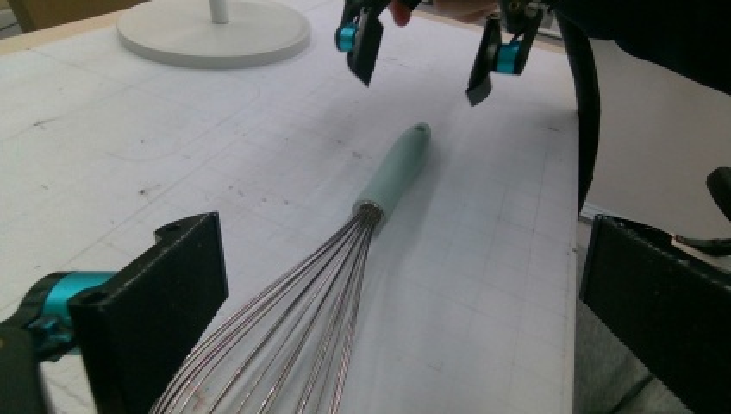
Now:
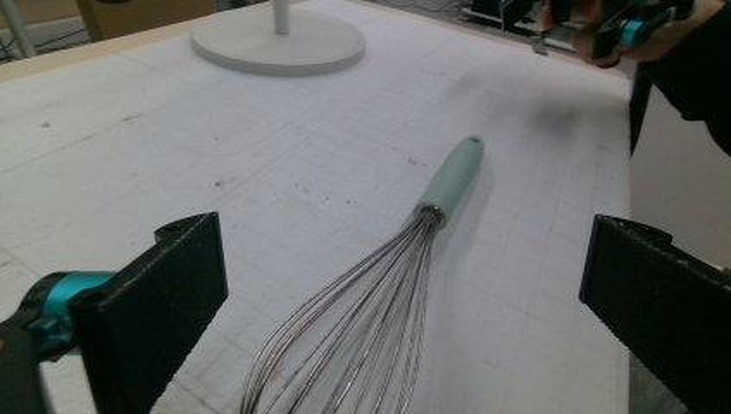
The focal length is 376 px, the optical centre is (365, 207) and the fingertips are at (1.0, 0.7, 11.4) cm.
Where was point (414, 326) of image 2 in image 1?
[348, 333]
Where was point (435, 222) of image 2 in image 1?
[375, 220]
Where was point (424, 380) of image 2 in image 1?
[363, 392]
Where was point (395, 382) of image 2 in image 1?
[327, 396]
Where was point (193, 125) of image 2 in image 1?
[117, 127]
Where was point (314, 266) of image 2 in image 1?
[244, 276]
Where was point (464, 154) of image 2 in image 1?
[409, 144]
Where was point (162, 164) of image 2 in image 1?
[79, 173]
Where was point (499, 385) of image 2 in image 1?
[441, 390]
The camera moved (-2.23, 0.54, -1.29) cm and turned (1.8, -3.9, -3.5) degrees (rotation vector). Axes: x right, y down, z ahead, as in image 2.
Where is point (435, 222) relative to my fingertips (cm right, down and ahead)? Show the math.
Match in image 1: (375, 220)
Lens distortion: small
Corrected for the turn = (375, 220) rotated by (-1.8, 3.9, 3.5) degrees = (400, 233)
Parallax in x = 400 - 435 = -35 px
Pixels from centre = 400 - 365 = 35 px
Depth = (focal length * move right - pixels from centre * move ahead) / parallax = (376 * (-2.23) - 35 * (-1.29)) / (-35) = (-838.48 - (-45.15)) / (-35) = -793.33 / (-35) = 22.7 cm
Right of the camera = (x - centre x) * depth / focal length = (435 - 365) * 22.7 / 376 = 4.2 cm
Down from the camera = (y - centre y) * depth / focal length = (222 - 207) * 22.7 / 376 = 0.9 cm
Offset = (right, down, depth) - fingertips = (4.2, 0.9, 22.7) - (1.0, 0.7, 11.4) = (3.2, 0.2, 11.3) cm
Would closing now pinch that exact spot? no
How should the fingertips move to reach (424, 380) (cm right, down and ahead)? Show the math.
Match in image 1: (363, 392)
Lens distortion: small
Corrected for the turn = (363, 392) rotated by (-1.8, 3.9, 3.5) degrees = (377, 407)
Parallax in x = 377 - 424 = -47 px
Pixels from centre = 377 - 365 = 12 px
Depth = (focal length * move right - pixels from centre * move ahead) / parallax = (376 * (-2.23) - 12 * (-1.29)) / (-47) = (-838.48 - (-15.48)) / (-47) = -823 / (-47) = 17.5 cm
Right of the camera = (x - centre x) * depth / focal length = (424 - 365) * 17.5 / 376 = 2.7 cm
Down from the camera = (y - centre y) * depth / focal length = (380 - 207) * 17.5 / 376 = 8.1 cm
Offset = (right, down, depth) - fingertips = (2.7, 8.1, 17.5) - (1.0, 0.7, 11.4) = (1.7, 7.4, 6.1) cm
Would closing now pinch that exact spot? no
